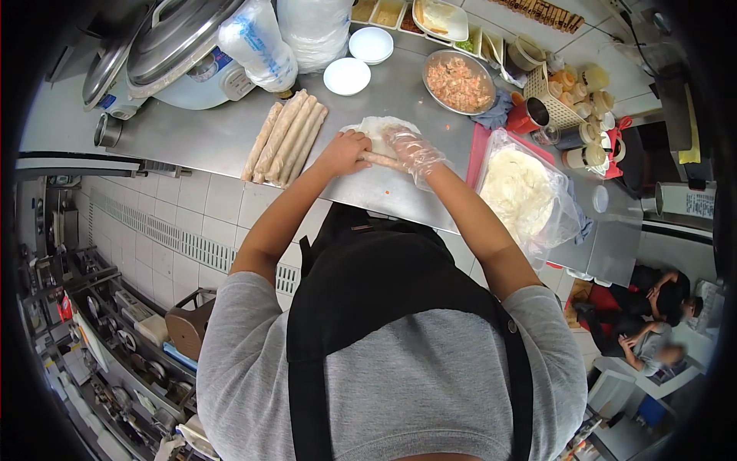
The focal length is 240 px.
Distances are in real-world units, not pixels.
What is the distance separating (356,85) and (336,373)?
546mm

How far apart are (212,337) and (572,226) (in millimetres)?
743

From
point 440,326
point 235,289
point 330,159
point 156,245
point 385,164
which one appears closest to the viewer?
point 440,326

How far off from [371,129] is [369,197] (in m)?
0.17

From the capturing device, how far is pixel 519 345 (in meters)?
0.18

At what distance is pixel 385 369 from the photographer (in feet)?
0.53

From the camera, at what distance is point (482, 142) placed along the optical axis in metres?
0.54

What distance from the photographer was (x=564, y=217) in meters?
0.49

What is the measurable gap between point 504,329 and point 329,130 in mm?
535

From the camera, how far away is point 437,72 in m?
0.48

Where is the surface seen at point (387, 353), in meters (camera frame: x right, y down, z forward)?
(0.011, 0.101, 0.176)

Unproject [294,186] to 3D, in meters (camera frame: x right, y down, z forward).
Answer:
(-0.140, -0.079, 0.402)

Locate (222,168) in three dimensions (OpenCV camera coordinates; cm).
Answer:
(-41.2, -17.1, 53.4)

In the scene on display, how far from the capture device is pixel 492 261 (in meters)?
0.33

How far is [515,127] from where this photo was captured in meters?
0.51

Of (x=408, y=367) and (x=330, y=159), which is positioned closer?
(x=408, y=367)

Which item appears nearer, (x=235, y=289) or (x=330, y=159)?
(x=235, y=289)

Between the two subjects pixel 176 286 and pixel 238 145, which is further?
pixel 176 286

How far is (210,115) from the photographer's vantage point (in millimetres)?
501

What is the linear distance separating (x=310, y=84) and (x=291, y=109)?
0.450 feet

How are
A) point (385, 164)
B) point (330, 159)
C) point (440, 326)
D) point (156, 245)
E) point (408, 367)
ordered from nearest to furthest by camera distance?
point (408, 367) < point (440, 326) < point (330, 159) < point (385, 164) < point (156, 245)

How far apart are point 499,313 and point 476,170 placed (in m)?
0.42

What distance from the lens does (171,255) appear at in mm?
1319
